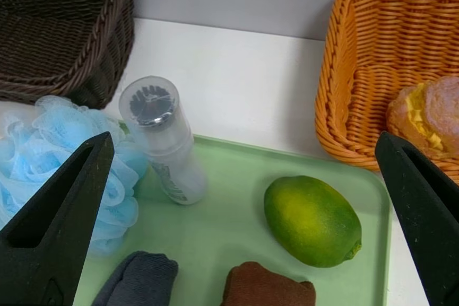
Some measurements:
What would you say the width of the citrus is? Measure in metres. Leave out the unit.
0.09
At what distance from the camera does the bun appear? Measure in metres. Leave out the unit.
0.28
